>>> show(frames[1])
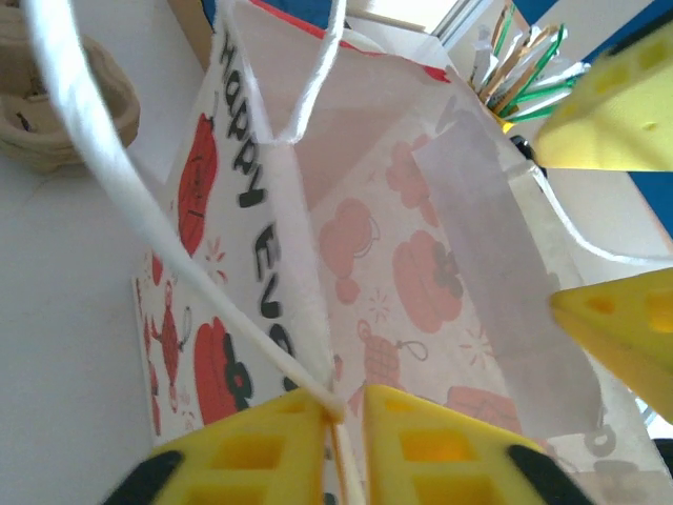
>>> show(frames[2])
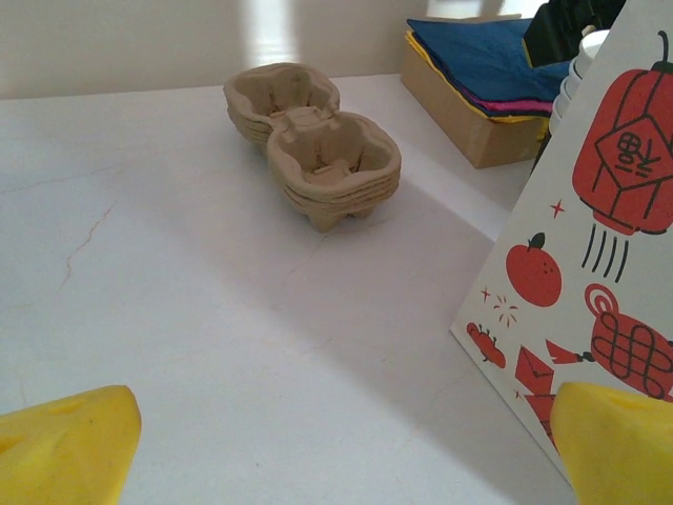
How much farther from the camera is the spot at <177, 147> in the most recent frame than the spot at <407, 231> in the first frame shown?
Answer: 21.8 cm
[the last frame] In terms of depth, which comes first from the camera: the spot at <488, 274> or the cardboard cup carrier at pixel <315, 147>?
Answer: the spot at <488, 274>
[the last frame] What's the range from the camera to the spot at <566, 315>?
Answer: roughly 20.7 cm
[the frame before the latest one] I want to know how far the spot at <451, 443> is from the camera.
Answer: roughly 7.1 cm
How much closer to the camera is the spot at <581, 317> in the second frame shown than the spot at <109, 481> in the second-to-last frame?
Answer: 7.1 cm
